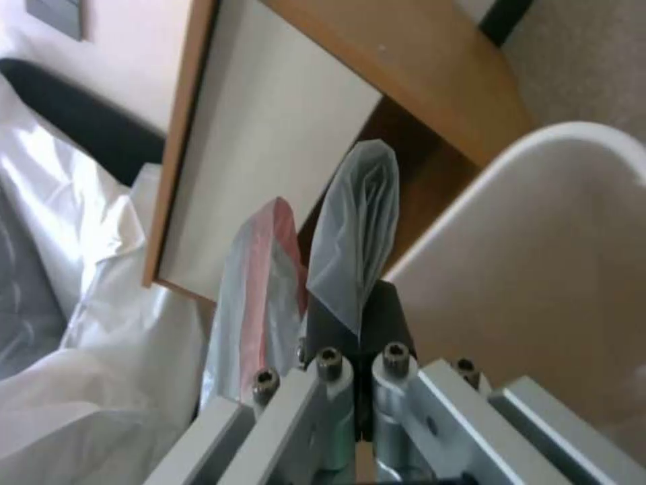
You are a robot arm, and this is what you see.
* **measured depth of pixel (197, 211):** 0.393m.
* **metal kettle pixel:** Not in this picture.
